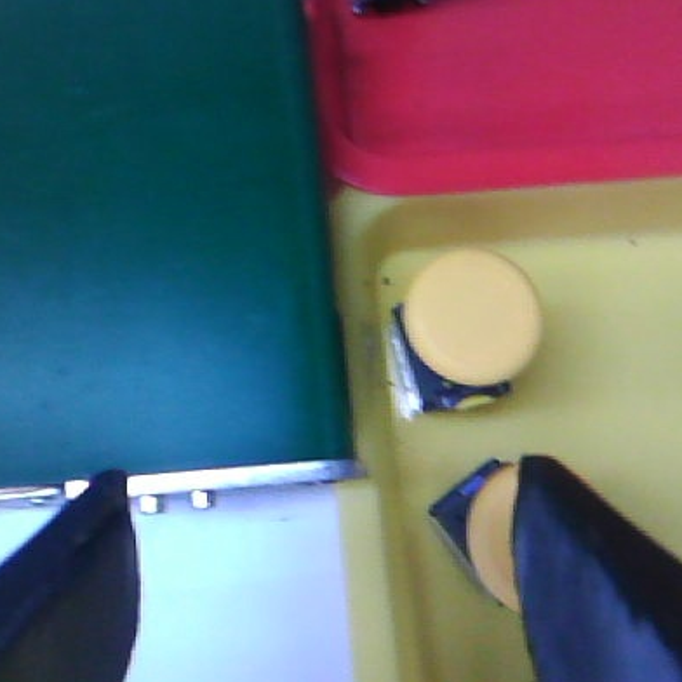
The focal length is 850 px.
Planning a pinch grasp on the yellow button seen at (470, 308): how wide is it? 0.037 m
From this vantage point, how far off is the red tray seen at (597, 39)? 0.338 m
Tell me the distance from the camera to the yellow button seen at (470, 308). 0.233 m
